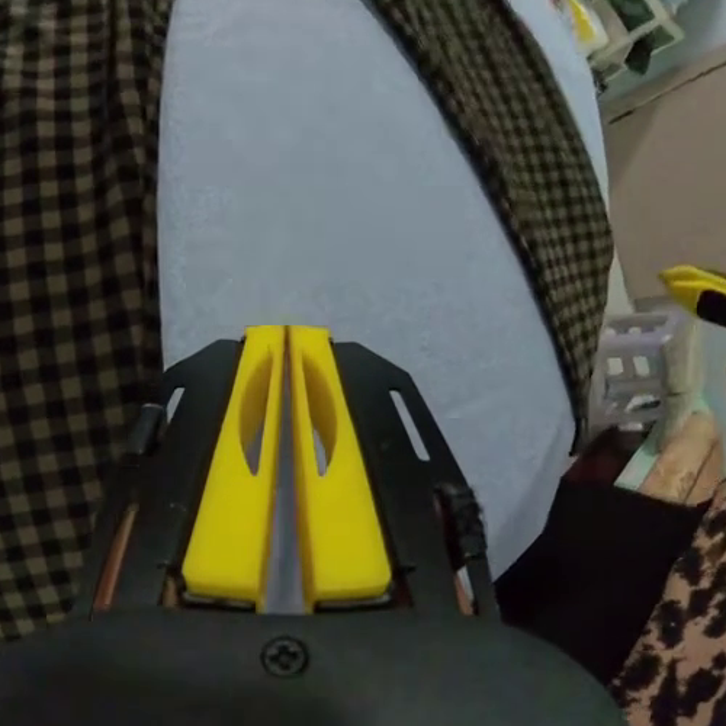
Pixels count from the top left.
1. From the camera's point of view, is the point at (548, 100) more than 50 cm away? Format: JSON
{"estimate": false}
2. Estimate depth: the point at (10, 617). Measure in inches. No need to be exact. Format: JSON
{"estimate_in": 5}
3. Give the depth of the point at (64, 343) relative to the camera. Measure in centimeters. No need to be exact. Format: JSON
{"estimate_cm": 14}
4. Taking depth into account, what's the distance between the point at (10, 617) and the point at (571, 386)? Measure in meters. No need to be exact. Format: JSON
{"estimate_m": 0.39}
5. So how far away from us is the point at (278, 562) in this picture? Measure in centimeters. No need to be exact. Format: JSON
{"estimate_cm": 19}
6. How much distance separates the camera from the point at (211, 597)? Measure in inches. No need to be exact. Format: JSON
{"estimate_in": 2}
